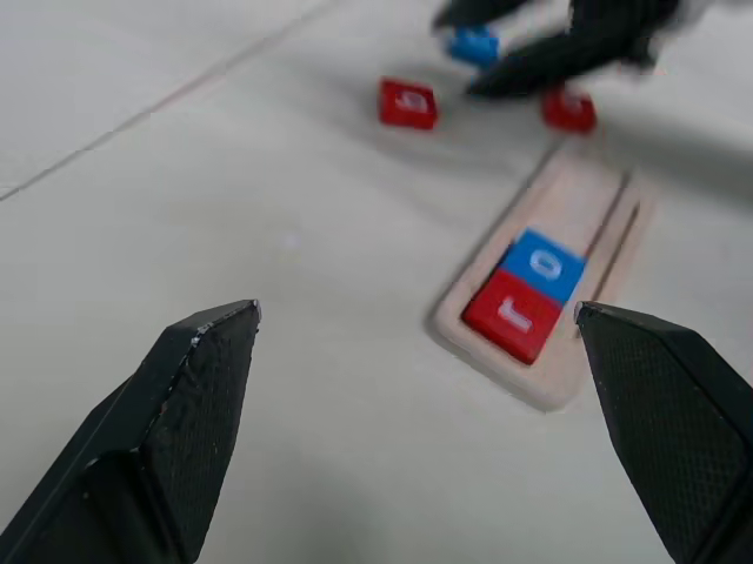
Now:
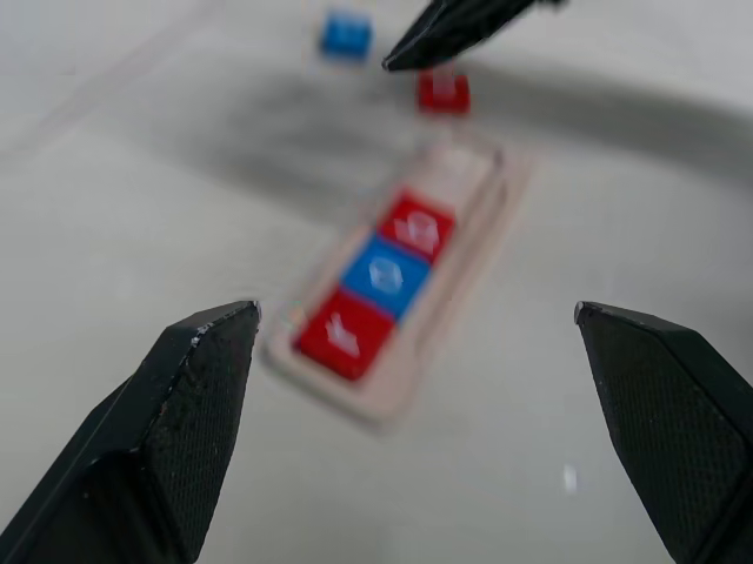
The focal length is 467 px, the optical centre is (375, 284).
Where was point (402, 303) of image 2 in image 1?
[565, 293]
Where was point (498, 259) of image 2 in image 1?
[638, 267]
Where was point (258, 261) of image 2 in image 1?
[418, 235]
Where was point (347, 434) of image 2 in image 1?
[530, 409]
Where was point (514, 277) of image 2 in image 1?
[655, 286]
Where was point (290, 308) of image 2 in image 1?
[453, 284]
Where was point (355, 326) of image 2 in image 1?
[524, 307]
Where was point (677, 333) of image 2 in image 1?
on the gripper
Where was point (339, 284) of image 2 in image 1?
[501, 268]
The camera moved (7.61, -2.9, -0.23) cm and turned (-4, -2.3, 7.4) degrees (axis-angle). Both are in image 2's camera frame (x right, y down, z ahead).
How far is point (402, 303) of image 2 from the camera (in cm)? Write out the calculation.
In image 1: (565, 293)
Lens distortion: small
Corrected for the turn = (565, 293) rotated by (4, 2.3, -7.4) degrees = (585, 234)
Disparity in x = 585 − 402 = 183 px
Pixels from centre = 585 − 375 = 210 px
Depth = (focal length × move right − pixels from centre × move ahead) / disparity = (467 × 7.61 − 210 × (-0.23)) / 183 = (3553.87 − (-48.3)) / 183 = 3602.17 / 183 = 19.7 cm
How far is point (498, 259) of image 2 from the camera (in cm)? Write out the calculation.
In image 1: (638, 267)
Lens distortion: small
Corrected for the turn = (638, 267) rotated by (4, 2.3, -7.4) degrees = (659, 197)
Disparity in x = 659 − 498 = 161 px
Pixels from centre = 659 − 375 = 284 px
Depth = (focal length × move right − pixels from centre × move ahead) / disparity = (467 × 7.61 − 284 × (-0.23)) / 161 = (3553.87 − (-65.32)) / 161 = 3619.19 / 161 = 22.5 cm
